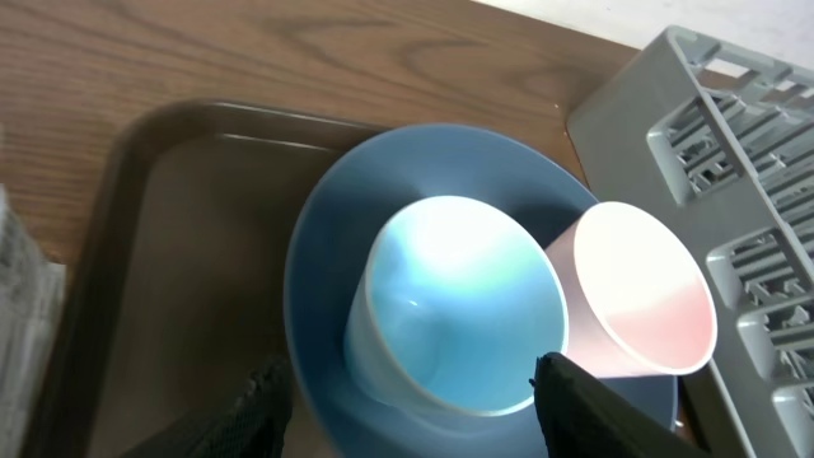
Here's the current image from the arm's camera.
Question: In which lateral direction, left or right, does the plate located at x=430, y=159 sit relative to the gripper?
A) left B) right
Answer: B

Question: How much approach distance remains between the fingertips and the plate located at x=430, y=159?
A) 8.6 cm B) 29.0 cm C) 15.8 cm
Answer: C

Question: From the wrist camera's point of view, how high or low is the plate located at x=430, y=159 relative to the gripper's aim?
Answer: Up by 0.5 cm.

